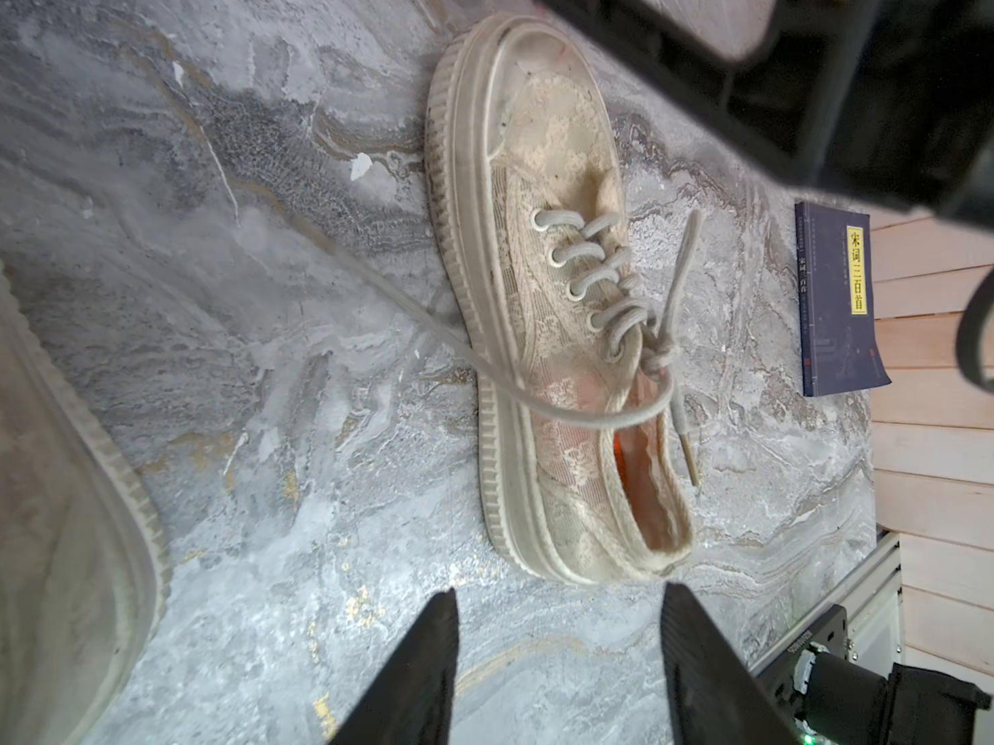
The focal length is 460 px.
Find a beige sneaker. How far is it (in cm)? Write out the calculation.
Location: (583, 500)
Edges: (530, 18), (628, 578)
Size in the image = √((628 - 530)² + (578 - 18)²) = 569 px
True size ≈ 22.2 cm
Depth = focal length · true size / size in the image = 460 · 22.2 / 569 = 17.9 cm
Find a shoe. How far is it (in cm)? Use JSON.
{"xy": [41, 529], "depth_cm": 12.2}
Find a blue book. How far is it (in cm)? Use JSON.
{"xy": [837, 297], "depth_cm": 47.1}
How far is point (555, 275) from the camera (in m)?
0.191
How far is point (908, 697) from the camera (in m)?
0.349
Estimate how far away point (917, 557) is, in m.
0.613
